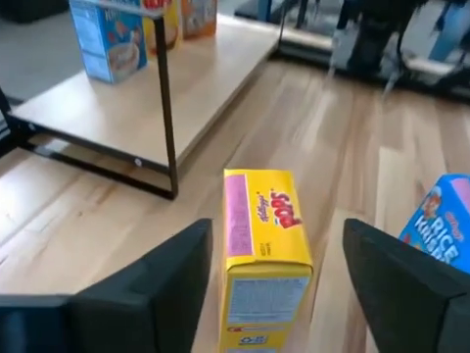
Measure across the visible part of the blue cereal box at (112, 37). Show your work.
Physical size ≈ 7.9 cm
Endpoints: (79, 43), (143, 33)
Size in the image = sqrt((143 - 79)^2 + (43 - 33)^2) = 65 px
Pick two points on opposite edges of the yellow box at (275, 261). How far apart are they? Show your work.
Physical size ≈ 4.0 cm
Endpoints: (224, 260), (311, 263)
Size in the image = sqrt((311 - 224)^2 + (263 - 260)^2) = 87 px
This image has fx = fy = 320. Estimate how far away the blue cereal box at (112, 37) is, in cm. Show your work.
Distance = focal length * physical size / size in the image = 320 * 7.9 / 65 = 38.9 cm
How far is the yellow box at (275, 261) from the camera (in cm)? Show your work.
Distance = focal length * physical size / size in the image = 320 * 4.0 / 87 = 14.7 cm
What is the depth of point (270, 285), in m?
0.151
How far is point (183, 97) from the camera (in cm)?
39.3
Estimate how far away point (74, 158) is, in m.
0.355
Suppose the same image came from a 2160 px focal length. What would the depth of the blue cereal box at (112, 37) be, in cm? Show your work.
Distance = focal length * physical size / size in the image = 2160 * 7.9 / 65 = 262.5 cm
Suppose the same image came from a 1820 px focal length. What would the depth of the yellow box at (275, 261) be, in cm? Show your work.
Distance = focal length * physical size / size in the image = 1820 * 4.0 / 87 = 83.7 cm
